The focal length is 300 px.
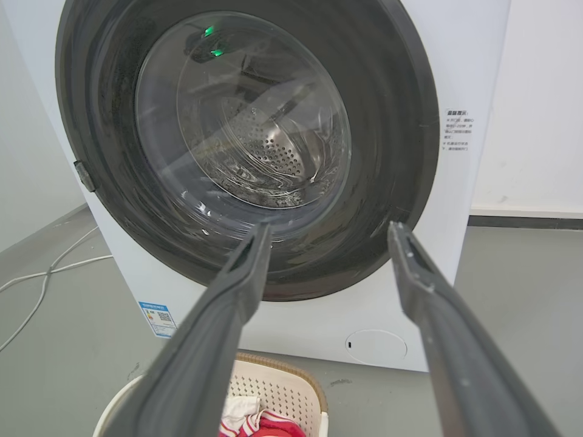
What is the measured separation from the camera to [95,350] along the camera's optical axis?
78.6 centimetres

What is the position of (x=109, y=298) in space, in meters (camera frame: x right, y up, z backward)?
(-0.537, -0.237, -0.950)

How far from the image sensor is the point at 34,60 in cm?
42.9

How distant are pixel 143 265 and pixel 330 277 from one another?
1.236ft

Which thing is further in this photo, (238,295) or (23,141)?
(23,141)

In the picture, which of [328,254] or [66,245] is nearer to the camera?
[328,254]

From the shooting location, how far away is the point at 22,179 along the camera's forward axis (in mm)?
1136

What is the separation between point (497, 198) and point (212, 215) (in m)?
0.920

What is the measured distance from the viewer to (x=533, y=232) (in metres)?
0.926

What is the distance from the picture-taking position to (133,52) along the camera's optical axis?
0.385 m

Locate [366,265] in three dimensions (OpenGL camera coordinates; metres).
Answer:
(0.106, -0.066, -0.416)

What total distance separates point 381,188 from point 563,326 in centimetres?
65.1

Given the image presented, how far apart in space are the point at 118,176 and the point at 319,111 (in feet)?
1.027

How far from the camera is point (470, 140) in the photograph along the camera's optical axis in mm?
330

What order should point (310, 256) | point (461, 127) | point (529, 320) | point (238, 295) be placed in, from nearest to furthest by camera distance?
point (238, 295) → point (461, 127) → point (310, 256) → point (529, 320)

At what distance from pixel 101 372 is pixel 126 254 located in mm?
327

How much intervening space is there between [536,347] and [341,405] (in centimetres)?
44.6

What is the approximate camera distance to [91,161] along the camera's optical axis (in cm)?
46.2

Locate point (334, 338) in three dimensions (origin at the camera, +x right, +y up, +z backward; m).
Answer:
(0.085, -0.236, -0.585)

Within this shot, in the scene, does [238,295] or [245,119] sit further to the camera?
[245,119]

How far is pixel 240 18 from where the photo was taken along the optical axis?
1.115 feet

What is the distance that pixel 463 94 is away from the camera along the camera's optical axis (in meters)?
0.309

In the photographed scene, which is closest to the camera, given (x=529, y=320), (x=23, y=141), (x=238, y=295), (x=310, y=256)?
(x=238, y=295)
